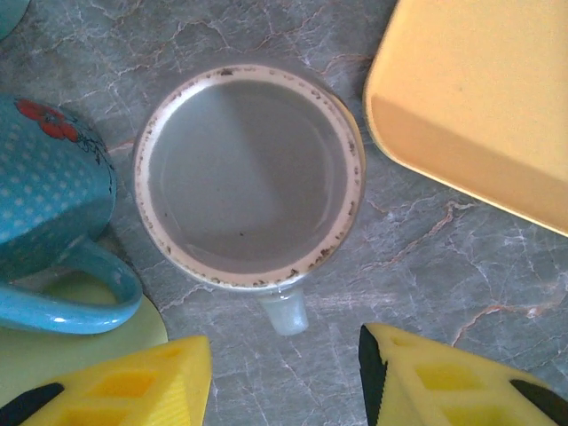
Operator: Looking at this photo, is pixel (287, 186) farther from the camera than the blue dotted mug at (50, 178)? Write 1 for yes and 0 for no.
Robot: 0
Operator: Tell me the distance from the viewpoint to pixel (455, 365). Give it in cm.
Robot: Roughly 6.9 cm.
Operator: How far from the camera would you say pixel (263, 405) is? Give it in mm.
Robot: Roughly 202 mm.
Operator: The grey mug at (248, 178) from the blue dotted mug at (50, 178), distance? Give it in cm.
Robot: Roughly 9.1 cm.
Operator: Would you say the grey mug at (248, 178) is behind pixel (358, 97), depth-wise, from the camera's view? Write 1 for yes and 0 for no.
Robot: 0
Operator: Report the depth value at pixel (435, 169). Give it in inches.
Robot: Roughly 7.1 in.
